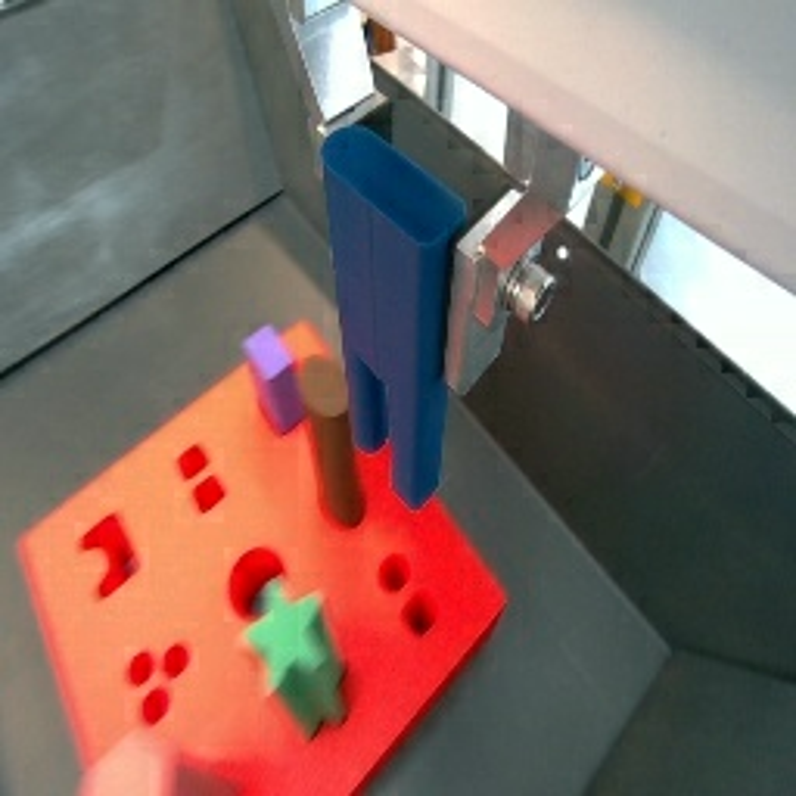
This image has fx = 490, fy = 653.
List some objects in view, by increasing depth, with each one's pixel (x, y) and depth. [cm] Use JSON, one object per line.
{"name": "green star peg", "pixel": [296, 648], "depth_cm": 19.5}
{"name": "brown cylinder peg", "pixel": [321, 384], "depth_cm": 25.1}
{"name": "red peg board", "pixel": [141, 583], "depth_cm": 30.9}

